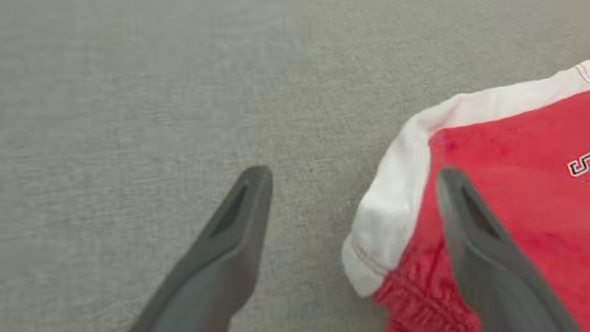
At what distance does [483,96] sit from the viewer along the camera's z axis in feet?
0.782

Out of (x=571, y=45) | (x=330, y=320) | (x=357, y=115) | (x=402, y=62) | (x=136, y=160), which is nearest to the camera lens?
(x=330, y=320)

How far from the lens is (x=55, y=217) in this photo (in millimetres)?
194

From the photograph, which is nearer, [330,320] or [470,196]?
[470,196]

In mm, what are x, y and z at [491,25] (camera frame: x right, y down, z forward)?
(153, -110, 314)

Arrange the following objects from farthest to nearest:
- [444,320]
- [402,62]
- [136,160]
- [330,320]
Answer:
[402,62]
[136,160]
[330,320]
[444,320]

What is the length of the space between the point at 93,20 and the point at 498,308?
285mm

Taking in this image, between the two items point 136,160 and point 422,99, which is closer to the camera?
point 136,160

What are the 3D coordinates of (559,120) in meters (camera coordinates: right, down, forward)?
(0.162, -0.028, 0.241)

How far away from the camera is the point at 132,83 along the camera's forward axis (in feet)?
0.799

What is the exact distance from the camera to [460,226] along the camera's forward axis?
82mm

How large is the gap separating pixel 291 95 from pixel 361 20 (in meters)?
0.098

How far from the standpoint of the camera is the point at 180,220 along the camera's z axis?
0.195 m

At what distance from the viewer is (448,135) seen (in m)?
0.208

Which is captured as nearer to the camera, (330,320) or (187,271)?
(187,271)

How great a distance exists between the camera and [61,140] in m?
0.218

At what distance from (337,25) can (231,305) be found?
248mm

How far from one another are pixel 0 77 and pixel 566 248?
0.279 meters

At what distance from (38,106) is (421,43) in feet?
0.747

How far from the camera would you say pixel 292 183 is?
209 millimetres

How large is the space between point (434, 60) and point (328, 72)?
0.076 metres

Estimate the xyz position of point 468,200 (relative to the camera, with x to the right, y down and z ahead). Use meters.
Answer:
(0.037, 0.007, 0.087)

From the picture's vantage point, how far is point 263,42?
10.79 inches
